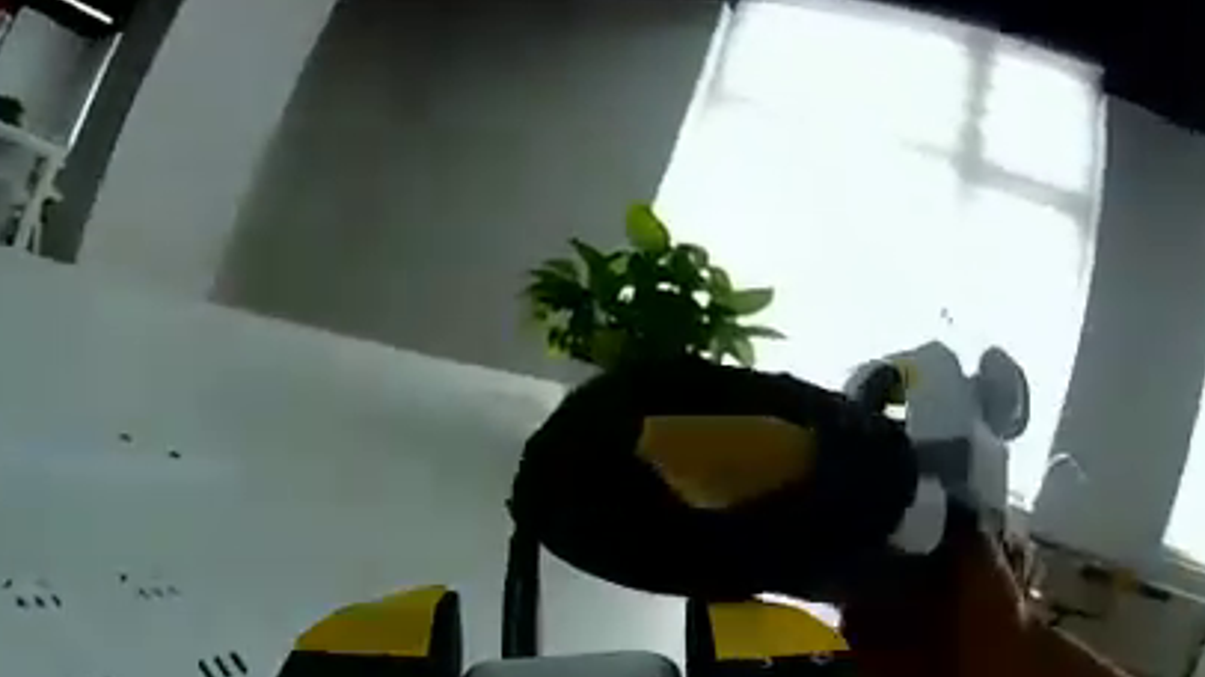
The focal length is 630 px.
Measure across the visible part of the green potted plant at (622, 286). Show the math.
Real span ≈ 29.7 cm
Endpoints: (526, 288), (731, 284)
Span in the image = sqrt((731 - 526)^2 + (288 - 284)^2) = 205 px
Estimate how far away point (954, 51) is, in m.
1.99
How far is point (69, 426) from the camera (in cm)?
28.7
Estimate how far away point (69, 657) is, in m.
0.11
